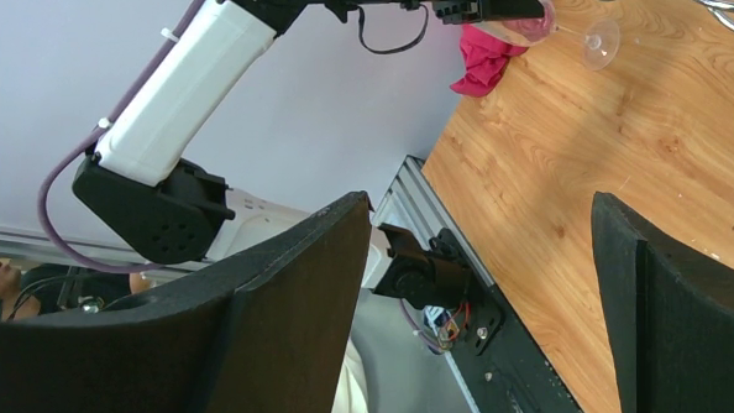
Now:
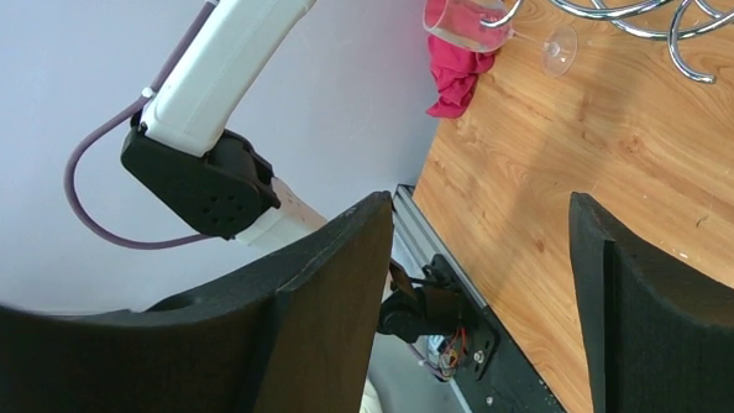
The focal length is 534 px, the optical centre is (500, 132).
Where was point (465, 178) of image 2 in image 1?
[484, 157]
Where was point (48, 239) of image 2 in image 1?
[52, 158]
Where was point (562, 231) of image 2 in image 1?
[586, 221]
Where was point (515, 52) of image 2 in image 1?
[553, 40]
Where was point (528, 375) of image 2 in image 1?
[532, 355]
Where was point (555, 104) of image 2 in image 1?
[592, 96]
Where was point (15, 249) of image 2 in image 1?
[17, 163]
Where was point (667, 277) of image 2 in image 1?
on the gripper
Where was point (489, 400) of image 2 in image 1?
[488, 375]
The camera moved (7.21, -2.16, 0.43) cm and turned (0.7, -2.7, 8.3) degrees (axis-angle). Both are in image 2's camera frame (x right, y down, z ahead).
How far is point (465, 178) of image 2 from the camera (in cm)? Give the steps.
In image 1: (484, 157)
Lens distortion: small
Corrected for the turn = (484, 157) rotated by (-0.7, 2.7, -8.3) degrees = (513, 164)
Parallax in x = 513 - 465 = 48 px
Pixels from centre = 513 - 500 = 13 px
Depth = (focal length * move right - pixels from centre * move ahead) / parallax = (534 * 7.21 - 13 * 0.43) / 48 = (3850.14 - 5.59) / 48 = 3844.55 / 48 = 80.1 cm
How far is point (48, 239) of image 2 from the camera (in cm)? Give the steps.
In image 1: (52, 158)
Lens distortion: small
Corrected for the turn = (52, 158) rotated by (-0.7, 2.7, -8.3) degrees = (101, 224)
Parallax in x = 101 - 48 = 53 px
Pixels from centre = 101 - 500 = -399 px
Depth = (focal length * move right - pixels from centre * move ahead) / parallax = (534 * 7.21 - (-399) * 0.43) / 53 = (3850.14 - (-171.57)) / 53 = 4021.71 / 53 = 75.9 cm
